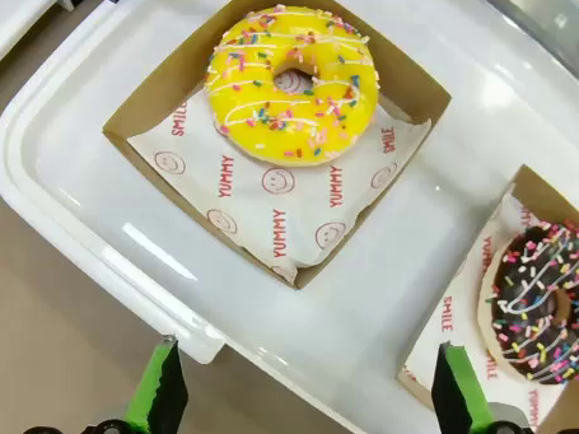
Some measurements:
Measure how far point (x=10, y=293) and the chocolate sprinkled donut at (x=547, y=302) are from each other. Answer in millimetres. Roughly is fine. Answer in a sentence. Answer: I'd say 305 millimetres.
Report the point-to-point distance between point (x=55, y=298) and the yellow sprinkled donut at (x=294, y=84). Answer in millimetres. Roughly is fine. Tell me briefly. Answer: About 182 millimetres apart.
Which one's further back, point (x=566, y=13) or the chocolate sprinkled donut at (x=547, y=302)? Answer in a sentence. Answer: My answer is point (x=566, y=13).
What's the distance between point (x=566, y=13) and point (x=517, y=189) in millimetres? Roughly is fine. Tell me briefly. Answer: Straight line: 151 millimetres.
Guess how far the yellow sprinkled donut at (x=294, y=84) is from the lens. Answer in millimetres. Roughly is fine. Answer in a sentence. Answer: The yellow sprinkled donut at (x=294, y=84) sits about 255 millimetres away.
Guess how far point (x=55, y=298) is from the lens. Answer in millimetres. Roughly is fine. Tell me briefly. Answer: Depth: 235 millimetres.
